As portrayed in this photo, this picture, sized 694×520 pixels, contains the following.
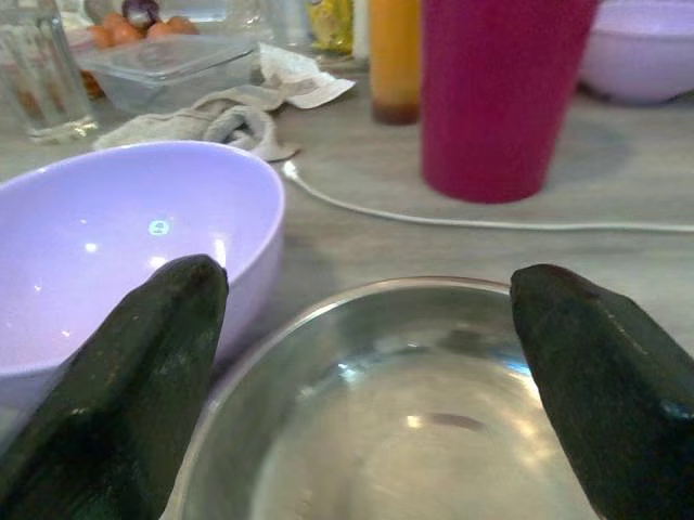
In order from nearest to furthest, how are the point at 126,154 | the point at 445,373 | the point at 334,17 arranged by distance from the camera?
the point at 445,373, the point at 126,154, the point at 334,17

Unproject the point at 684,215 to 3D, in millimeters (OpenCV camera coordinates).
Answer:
(189, -22, 243)

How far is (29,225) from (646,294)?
0.282 meters

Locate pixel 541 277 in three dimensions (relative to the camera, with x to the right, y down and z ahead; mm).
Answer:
(40, 5, 89)

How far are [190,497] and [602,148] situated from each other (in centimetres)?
32.8

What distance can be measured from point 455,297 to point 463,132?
127 mm

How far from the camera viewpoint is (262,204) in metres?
0.191

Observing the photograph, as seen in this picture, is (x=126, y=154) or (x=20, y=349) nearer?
(x=20, y=349)

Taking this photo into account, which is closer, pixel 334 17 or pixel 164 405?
pixel 164 405

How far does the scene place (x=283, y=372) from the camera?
0.152 m

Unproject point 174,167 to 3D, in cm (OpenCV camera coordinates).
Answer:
(-8.5, -4.3, 21.4)

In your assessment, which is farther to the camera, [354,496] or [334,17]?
[334,17]

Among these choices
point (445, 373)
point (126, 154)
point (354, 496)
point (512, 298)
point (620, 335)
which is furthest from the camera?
point (126, 154)

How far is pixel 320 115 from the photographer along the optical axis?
39.3 centimetres

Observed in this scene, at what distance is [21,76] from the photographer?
1.186 ft

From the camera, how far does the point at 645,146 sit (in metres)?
0.306

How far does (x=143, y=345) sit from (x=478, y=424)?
0.127 meters

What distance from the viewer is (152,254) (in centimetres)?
21.5

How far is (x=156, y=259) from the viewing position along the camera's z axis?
0.704 ft

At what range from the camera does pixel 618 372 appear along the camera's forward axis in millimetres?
63

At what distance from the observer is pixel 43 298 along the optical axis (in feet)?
0.637

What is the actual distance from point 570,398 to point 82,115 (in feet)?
1.472

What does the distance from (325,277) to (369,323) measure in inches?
2.52
